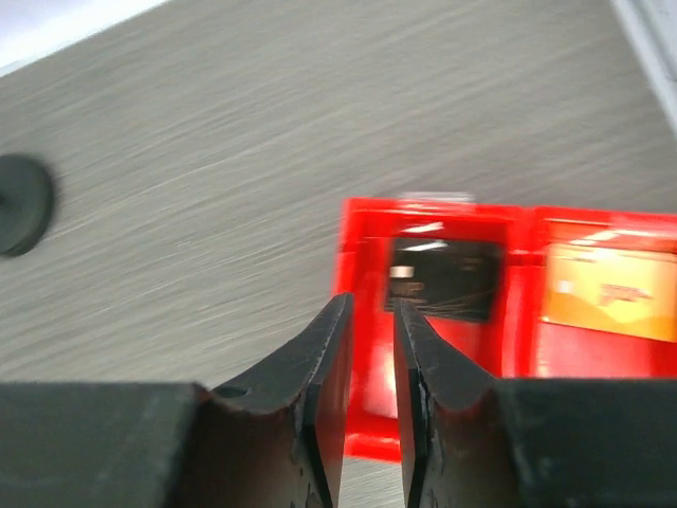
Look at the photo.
From this vantage point, how far off is the spot at pixel (x=658, y=252)? Measure in cm.

29.9

From this vantage point, how far off is the spot at pixel (x=125, y=55)? Measure in cm.

50.1

From this vantage point, how far off is the spot at pixel (x=95, y=89)? Measure in cm.

50.5

From this vantage point, how far off is the spot at pixel (x=420, y=228)? Measure in cm.

32.4

From this vantage point, how far off is the spot at pixel (x=508, y=303)? Measure in cm.

27.2

From this vantage point, how far off is the spot at pixel (x=5, y=147)? Measure in cm.

52.7

What's the range from the camera to the spot at pixel (x=561, y=60)? Measure in cm.

36.5

